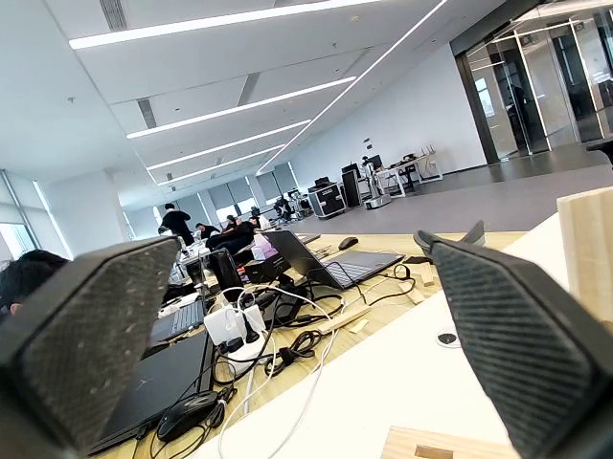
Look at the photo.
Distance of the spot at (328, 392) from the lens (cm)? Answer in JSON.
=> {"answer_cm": 45.7}
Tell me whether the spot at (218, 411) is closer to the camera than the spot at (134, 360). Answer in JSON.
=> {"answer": false}
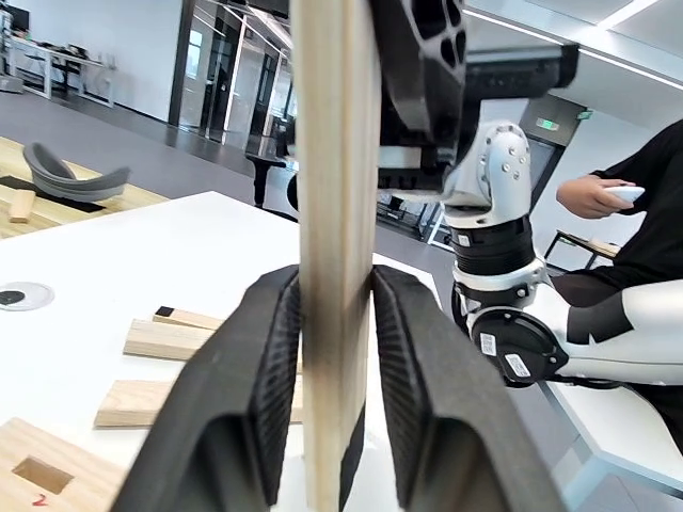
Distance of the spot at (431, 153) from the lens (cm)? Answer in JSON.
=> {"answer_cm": 12.4}
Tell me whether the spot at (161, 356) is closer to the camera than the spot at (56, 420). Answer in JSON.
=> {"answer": false}
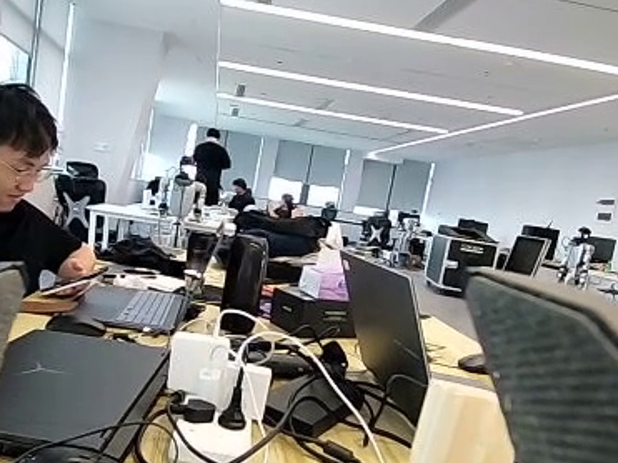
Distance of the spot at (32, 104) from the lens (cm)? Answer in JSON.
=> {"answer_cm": 101.6}
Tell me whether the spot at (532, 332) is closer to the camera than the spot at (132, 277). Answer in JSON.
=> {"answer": true}
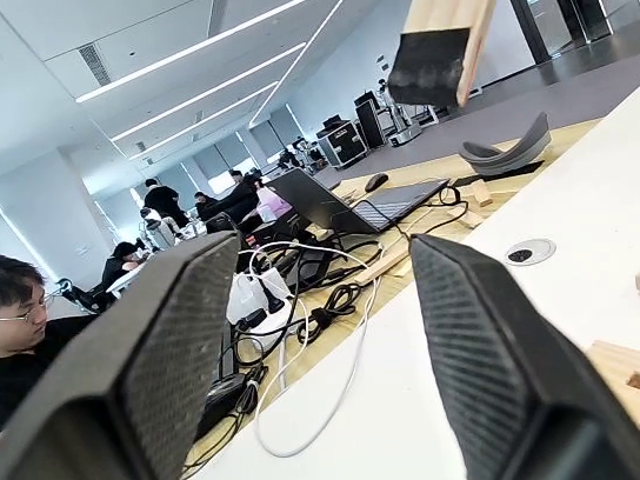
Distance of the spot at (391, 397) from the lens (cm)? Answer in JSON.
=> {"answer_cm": 36.1}
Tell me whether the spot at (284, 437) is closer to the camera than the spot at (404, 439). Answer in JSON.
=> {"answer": false}
